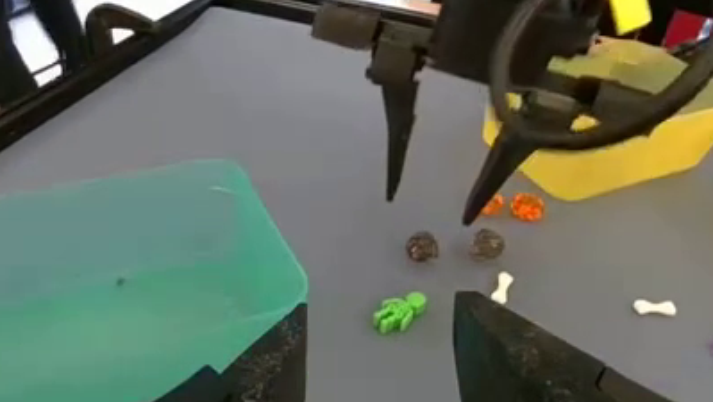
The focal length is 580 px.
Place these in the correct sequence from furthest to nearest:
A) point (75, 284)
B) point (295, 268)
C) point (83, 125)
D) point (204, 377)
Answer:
point (83, 125) > point (75, 284) > point (295, 268) > point (204, 377)

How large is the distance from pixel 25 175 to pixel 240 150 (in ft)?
0.526

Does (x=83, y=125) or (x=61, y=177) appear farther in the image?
(x=83, y=125)

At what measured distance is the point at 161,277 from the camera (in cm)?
34.4

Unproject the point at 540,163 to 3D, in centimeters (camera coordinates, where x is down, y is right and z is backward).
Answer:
(-2.9, 14.2, -46.2)

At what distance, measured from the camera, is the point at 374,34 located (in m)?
0.304

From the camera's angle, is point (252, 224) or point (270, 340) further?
point (252, 224)

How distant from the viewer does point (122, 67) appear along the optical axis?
1.805 feet

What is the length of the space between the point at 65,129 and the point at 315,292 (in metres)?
0.265

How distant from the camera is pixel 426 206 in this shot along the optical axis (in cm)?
43.3

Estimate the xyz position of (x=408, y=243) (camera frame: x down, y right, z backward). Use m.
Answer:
(0.029, 0.033, -0.386)

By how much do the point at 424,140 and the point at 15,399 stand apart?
37.8 cm

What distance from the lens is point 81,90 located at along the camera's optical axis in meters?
0.501

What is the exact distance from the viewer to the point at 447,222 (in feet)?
1.378

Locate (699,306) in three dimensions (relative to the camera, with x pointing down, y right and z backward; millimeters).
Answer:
(68, 219, -383)

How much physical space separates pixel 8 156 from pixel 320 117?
0.256 m

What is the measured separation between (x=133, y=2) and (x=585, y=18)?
305.9 cm

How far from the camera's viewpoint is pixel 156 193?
327mm

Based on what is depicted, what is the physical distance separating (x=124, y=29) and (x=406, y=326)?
0.449 m

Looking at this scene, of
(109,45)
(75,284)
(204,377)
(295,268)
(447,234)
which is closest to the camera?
(204,377)

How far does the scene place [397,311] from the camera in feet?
1.094

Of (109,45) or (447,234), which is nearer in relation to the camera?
(447,234)

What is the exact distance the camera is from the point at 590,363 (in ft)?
0.256
